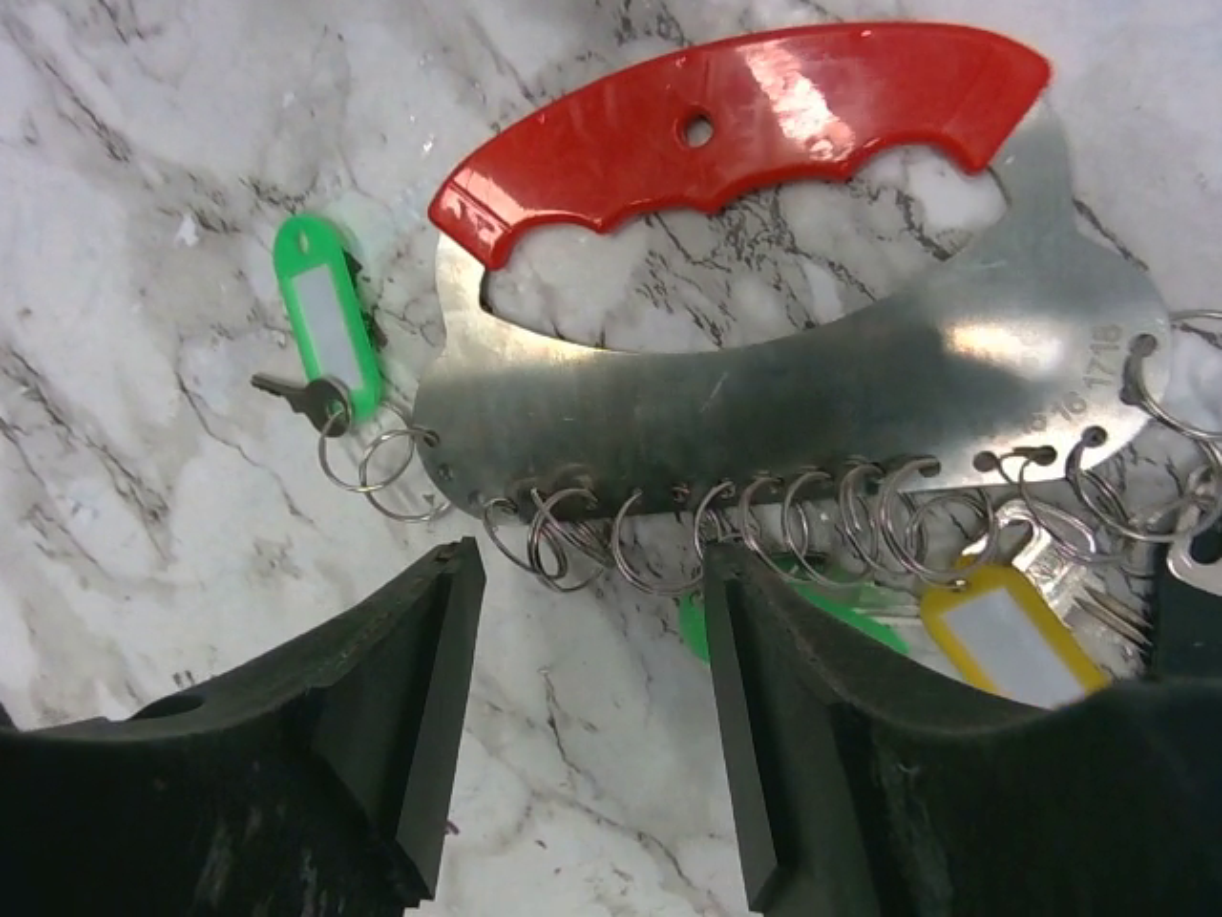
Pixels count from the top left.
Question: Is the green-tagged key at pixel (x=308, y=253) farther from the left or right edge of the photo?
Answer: right

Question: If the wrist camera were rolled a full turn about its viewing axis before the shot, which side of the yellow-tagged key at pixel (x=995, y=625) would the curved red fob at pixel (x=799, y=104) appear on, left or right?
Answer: left

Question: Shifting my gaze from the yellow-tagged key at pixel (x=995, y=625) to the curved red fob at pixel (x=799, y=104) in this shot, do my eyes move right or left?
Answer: left

